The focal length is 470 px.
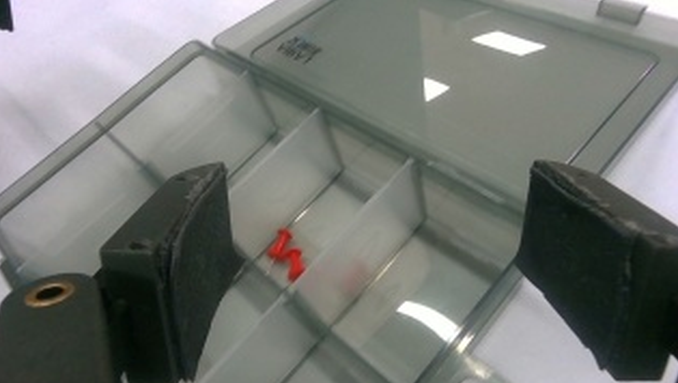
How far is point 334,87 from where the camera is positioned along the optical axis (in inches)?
10.16

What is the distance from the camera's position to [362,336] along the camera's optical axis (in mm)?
176

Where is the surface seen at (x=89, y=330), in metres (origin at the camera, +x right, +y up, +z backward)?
(-0.032, -0.018, -0.061)

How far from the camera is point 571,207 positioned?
8.4 centimetres

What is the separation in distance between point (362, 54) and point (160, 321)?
224 millimetres

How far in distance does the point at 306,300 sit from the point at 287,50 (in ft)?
0.59

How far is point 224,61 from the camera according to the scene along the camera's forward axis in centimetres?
23.4

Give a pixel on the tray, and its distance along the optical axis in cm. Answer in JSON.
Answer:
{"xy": [59, 214], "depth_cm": 23.2}

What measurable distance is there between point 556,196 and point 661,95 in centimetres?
15.7

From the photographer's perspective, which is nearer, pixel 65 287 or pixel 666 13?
pixel 65 287

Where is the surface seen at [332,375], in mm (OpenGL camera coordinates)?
(-2, -68, -171)

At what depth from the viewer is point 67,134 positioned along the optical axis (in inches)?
11.69

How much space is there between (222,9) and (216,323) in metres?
0.23

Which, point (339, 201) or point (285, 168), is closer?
point (285, 168)

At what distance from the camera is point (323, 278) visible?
0.16m

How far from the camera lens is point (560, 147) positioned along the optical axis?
20.0 centimetres

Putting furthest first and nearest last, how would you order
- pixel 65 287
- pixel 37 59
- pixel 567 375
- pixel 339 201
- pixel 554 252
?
pixel 37 59
pixel 339 201
pixel 567 375
pixel 554 252
pixel 65 287

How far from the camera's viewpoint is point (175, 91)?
0.814 feet
